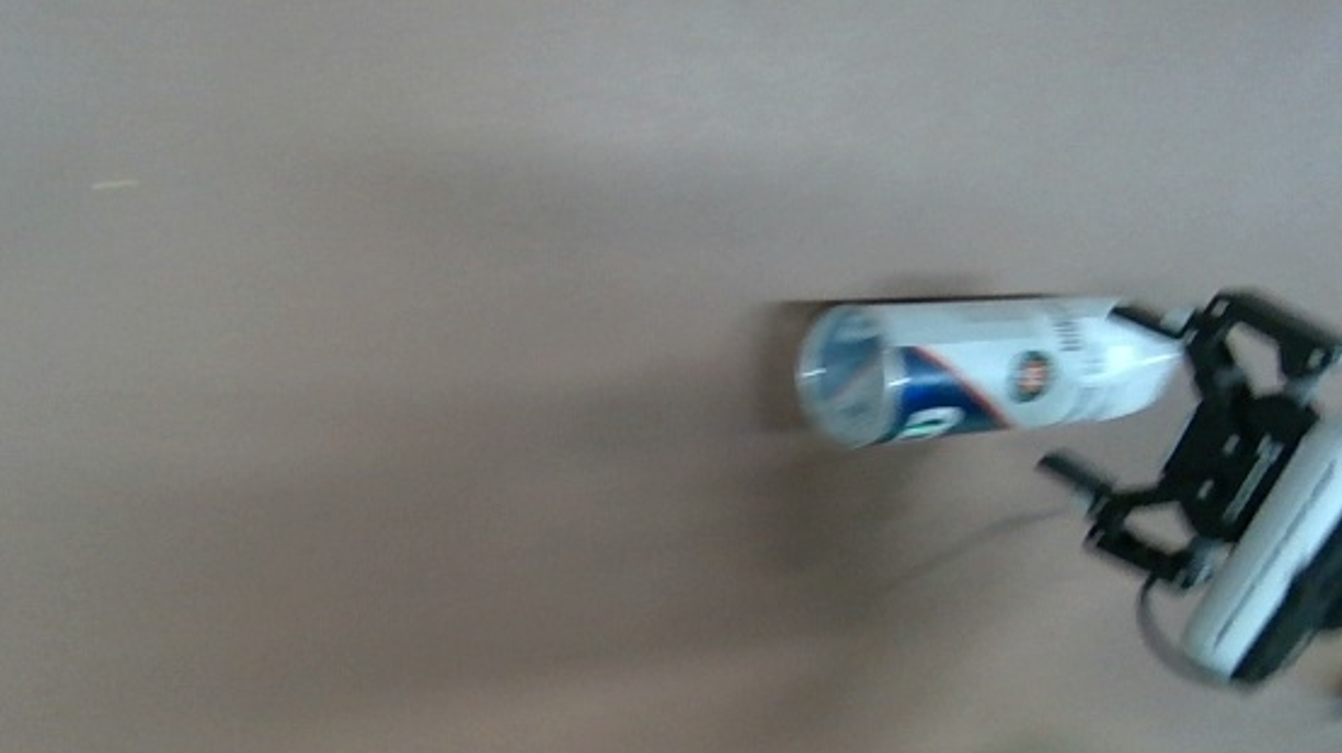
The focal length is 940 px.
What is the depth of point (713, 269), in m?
0.491
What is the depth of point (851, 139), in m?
0.493
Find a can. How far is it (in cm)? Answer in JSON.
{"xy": [887, 374], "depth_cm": 45.1}
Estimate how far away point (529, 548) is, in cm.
51.0
